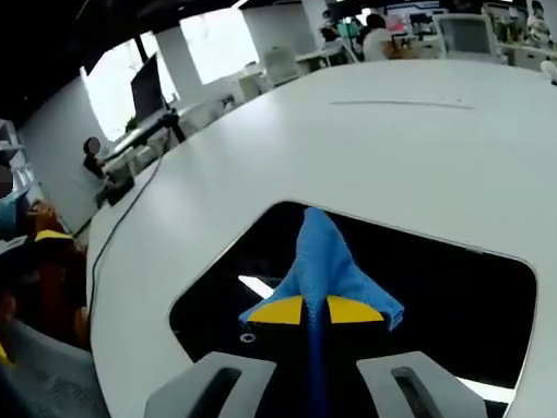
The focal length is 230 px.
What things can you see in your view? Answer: I can see a blue cloth, my gripper's fingers with yellow parts, a white table with a black shiny panel, a dark cable, a monitor, office chairs, desks, windows and some people.
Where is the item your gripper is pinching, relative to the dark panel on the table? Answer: It is held above the dark, shiny panel on the white table.
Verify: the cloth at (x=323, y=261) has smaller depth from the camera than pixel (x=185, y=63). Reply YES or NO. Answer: YES.
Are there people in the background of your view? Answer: Yes, there are people in the background.
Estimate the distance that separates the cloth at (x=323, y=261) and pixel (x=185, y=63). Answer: 536.1 cm.
